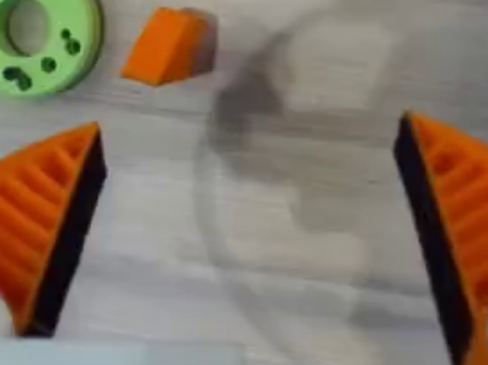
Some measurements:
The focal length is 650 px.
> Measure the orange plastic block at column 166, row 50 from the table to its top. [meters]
0.092
